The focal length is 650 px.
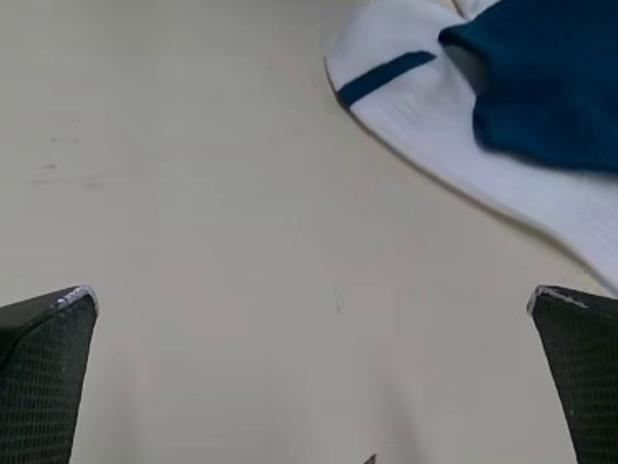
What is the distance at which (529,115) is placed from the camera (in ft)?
0.840

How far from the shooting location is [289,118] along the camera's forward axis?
233 mm

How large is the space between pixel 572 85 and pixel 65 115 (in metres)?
0.191

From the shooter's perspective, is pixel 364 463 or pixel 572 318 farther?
pixel 364 463

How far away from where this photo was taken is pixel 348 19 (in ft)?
0.875

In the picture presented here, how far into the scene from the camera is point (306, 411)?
183mm

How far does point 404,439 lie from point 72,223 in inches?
4.53

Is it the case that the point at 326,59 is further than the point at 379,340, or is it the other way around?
the point at 326,59

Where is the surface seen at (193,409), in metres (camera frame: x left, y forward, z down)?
(0.031, 0.172, 0.048)

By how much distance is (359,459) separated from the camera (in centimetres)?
18.1

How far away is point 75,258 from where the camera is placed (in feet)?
0.600

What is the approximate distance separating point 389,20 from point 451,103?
0.140 ft

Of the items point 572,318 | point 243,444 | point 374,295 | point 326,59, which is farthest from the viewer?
point 326,59

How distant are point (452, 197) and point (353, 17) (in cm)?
8.5

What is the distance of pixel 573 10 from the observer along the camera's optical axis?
0.921 feet

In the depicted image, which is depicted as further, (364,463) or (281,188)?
(281,188)

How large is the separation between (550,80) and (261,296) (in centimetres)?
14.9

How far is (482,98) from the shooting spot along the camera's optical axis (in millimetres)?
255

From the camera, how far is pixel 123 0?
0.235 meters

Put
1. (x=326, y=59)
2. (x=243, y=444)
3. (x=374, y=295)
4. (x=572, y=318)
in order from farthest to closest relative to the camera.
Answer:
1. (x=326, y=59)
2. (x=374, y=295)
3. (x=243, y=444)
4. (x=572, y=318)

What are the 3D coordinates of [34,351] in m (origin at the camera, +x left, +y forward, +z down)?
(0.033, 0.076, 0.014)

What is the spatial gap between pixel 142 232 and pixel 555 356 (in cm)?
12.9

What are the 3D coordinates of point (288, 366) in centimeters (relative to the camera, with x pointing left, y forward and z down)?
(0.6, 18.7, 3.9)
